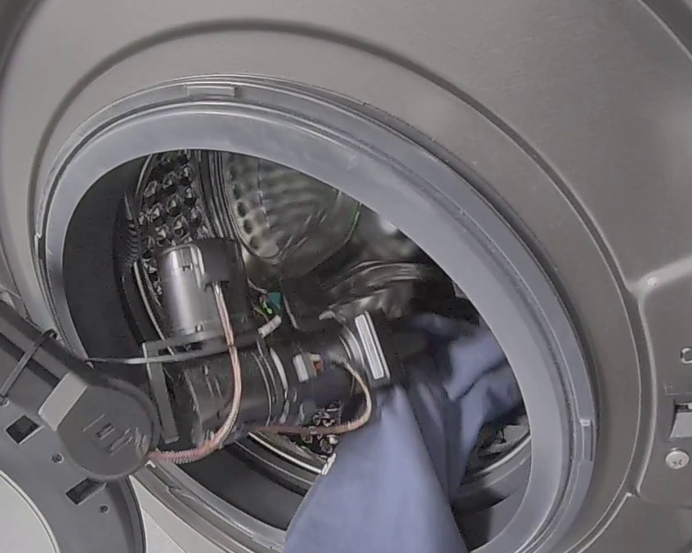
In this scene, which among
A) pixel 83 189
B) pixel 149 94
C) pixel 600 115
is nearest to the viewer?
pixel 600 115

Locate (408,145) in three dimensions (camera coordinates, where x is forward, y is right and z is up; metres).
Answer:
(0.116, 0.017, 0.035)

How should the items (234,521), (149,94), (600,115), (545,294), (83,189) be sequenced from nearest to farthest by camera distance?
(600,115) → (545,294) → (149,94) → (83,189) → (234,521)

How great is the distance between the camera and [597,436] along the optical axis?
0.428ft

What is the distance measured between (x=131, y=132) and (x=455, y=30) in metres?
0.113

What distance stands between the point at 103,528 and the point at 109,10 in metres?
0.377

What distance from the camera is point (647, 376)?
0.118m

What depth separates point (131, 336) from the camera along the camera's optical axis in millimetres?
298

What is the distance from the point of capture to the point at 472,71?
0.104m

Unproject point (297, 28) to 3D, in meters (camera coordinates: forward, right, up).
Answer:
(0.114, -0.011, 0.069)

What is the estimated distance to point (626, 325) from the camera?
11.5 cm

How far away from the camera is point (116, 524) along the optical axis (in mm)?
293

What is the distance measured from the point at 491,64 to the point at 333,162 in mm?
49

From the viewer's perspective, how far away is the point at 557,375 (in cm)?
12.7

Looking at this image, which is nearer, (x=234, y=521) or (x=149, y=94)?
(x=149, y=94)

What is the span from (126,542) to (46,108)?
0.354 meters

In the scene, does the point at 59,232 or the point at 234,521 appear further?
the point at 234,521

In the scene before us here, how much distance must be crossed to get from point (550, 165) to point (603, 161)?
0.043ft

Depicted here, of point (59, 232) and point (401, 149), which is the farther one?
point (59, 232)

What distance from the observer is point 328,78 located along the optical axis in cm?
11.8

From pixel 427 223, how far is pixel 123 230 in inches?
8.59

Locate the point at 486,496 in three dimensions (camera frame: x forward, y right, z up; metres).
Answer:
(0.243, 0.094, -0.132)

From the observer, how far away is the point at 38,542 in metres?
0.258
